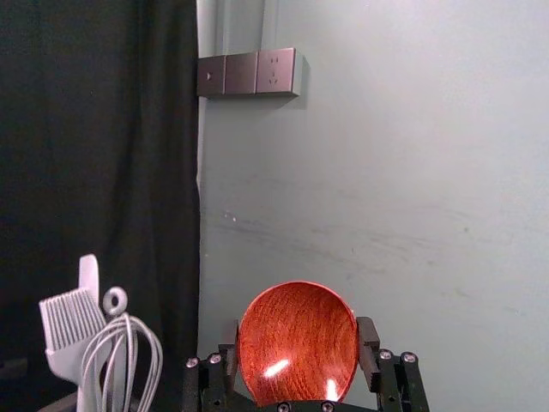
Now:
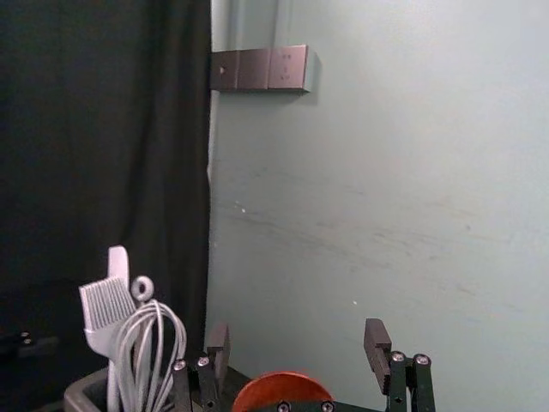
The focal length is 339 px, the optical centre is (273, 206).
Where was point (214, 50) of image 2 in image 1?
[200, 56]
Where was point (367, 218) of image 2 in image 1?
[362, 223]
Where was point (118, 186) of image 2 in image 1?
[103, 197]
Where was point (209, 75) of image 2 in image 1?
[196, 82]
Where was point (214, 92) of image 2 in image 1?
[201, 99]
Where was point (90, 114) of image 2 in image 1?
[72, 122]
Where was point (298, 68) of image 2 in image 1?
[286, 71]
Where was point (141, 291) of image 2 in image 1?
[114, 304]
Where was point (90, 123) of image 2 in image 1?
[72, 131]
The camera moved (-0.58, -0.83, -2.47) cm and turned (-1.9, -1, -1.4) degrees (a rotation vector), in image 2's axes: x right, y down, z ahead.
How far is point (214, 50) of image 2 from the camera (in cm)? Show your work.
In image 1: (200, 56)
Lens distortion: small
Without the rotation = (200, 56) rotated by (1.9, 1, 1.4) degrees = (209, 41)
Parallax in y = 41 − 50 = -9 px, too small to triangulate
Depth by eye ≈ 81.3 cm
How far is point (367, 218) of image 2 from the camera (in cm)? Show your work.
In image 1: (362, 223)
Lens distortion: small
Without the rotation = (362, 223) rotated by (1.9, 1, 1.4) degrees = (368, 214)
Parallax in y = 214 − 218 = -4 px, too small to triangulate
Depth by eye ≈ 69.3 cm
